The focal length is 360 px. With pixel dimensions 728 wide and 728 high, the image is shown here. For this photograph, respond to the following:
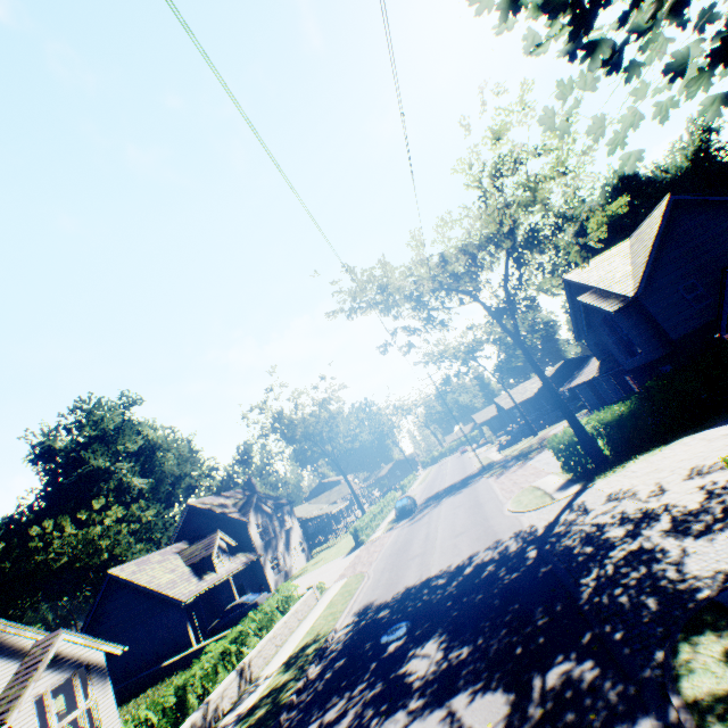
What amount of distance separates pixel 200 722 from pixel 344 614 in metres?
6.35

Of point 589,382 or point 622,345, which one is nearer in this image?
point 622,345

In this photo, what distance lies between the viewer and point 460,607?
11.4 meters

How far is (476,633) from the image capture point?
9531 millimetres

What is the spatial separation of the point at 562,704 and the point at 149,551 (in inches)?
2734

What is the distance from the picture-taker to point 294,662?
45.6 ft

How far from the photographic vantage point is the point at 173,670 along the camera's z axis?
22734 millimetres

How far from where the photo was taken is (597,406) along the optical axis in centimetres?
3697

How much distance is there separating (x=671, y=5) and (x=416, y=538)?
84.2 feet

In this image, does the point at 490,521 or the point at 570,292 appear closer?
the point at 490,521

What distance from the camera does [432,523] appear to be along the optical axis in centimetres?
2606

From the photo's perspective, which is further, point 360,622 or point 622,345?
point 622,345

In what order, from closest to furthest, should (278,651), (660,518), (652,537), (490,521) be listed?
(652,537), (660,518), (278,651), (490,521)

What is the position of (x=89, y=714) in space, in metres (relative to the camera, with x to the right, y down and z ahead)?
(-13.82, 17.65, 18.31)

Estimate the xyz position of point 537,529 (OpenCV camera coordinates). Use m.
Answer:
(6.84, 6.53, 14.35)

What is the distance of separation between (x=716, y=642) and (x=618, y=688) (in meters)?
1.66

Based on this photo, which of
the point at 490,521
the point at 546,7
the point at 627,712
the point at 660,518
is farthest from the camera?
the point at 490,521

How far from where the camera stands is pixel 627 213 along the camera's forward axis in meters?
51.8

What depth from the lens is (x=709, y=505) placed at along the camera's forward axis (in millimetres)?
9672

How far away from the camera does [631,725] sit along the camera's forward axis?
5.18 meters

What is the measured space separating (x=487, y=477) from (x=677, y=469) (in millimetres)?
21211

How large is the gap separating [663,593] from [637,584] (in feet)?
2.41

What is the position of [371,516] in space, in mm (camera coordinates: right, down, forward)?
(753, 15591, 37094)
